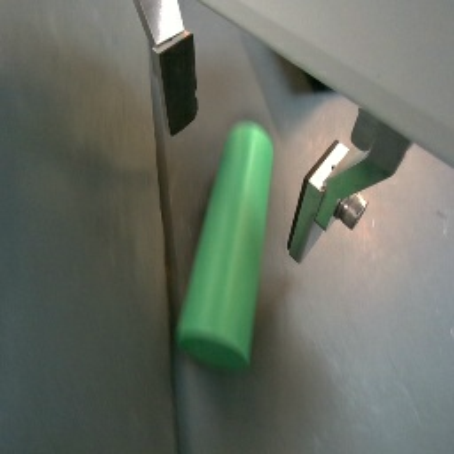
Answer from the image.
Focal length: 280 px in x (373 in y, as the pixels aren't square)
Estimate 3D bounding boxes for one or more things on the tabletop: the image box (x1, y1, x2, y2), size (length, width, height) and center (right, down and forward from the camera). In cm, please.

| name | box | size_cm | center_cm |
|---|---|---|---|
| green cylinder | [177, 122, 273, 369] | [10.0, 3.1, 3.2] | [0.4, 0.4, 14.9] |

